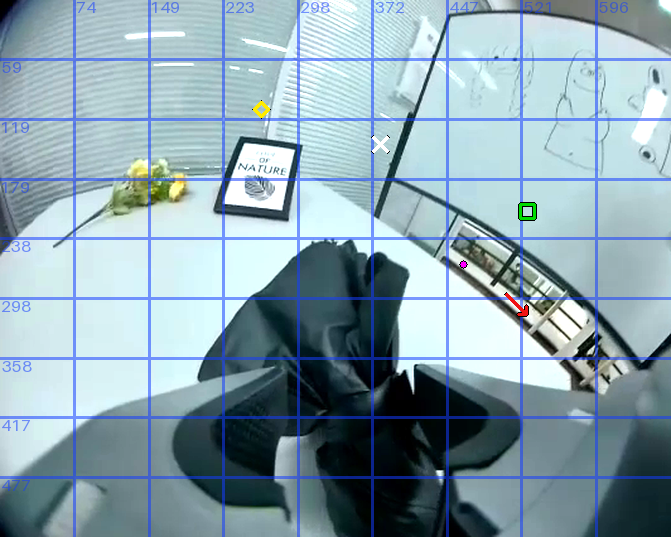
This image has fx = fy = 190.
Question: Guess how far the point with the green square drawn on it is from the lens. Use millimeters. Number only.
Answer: 401

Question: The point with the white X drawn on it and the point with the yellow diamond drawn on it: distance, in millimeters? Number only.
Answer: 615

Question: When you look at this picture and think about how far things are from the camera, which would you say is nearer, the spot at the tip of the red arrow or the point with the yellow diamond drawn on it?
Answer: point with the yellow diamond drawn on it

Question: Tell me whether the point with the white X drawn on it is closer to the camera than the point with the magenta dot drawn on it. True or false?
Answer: true

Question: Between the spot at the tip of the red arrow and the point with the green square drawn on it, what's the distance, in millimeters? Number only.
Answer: 2508

